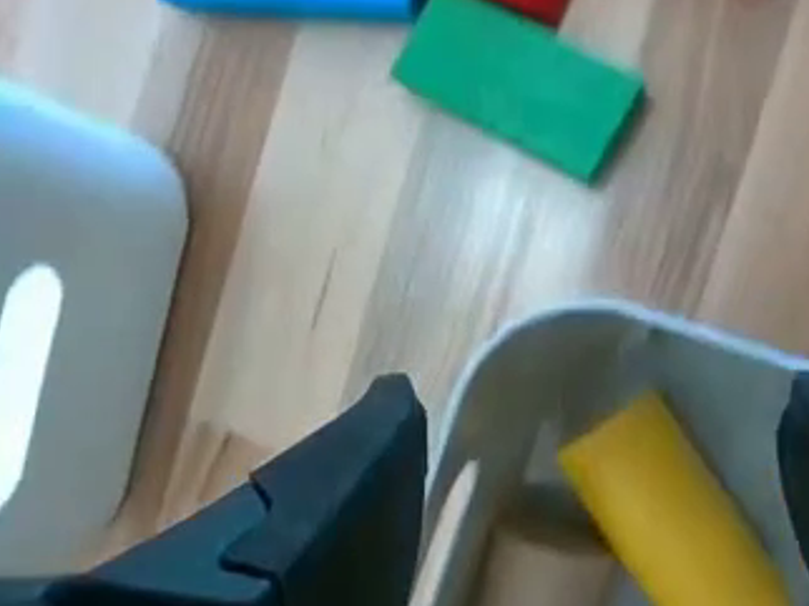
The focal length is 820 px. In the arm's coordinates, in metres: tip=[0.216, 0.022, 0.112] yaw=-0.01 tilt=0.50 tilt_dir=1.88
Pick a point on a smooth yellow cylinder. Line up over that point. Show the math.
Smooth yellow cylinder: pixel (664, 511)
Going straight down, the gripper lands at: (630, 401)
Error right in the image ≈ 0.007 m
Error up in the image ≈ -0.025 m
Image right, in the arm's axes = (cos(yaw), sin(yaw)) = (cos(-0.01), sin(-0.01)) = (1.000, -0.010)
Image up, in the arm's axes = (-sin(yaw), cos(yaw)) = (0.010, 1.000)
Move = error right × image right + error up × image up = 0.007 × (1.000, -0.010) + (-0.025) × (0.010, 1.000) = (0.007, -0.025) m
Goal = tip + move = (0.216, 0.022) + (0.007, -0.025) = (0.223, -0.003) m
Distance to move = √(0.007² + (-0.025)²) = 0.026 m
Lined up to begin with (within 0.02 m)? 0.026 ≥ 0.02, so no
